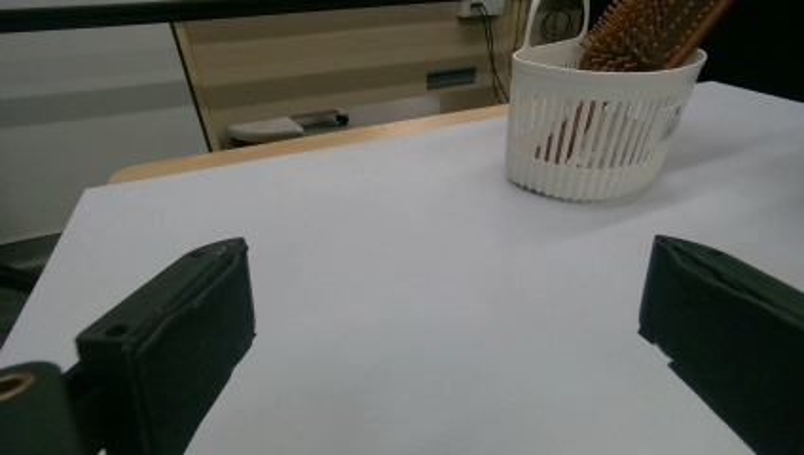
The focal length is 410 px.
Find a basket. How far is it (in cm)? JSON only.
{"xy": [592, 120], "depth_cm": 28.1}
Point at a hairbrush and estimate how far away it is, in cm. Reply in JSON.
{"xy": [645, 35], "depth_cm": 32.7}
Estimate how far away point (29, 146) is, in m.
1.14
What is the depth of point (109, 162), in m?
1.23
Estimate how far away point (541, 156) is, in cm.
31.0
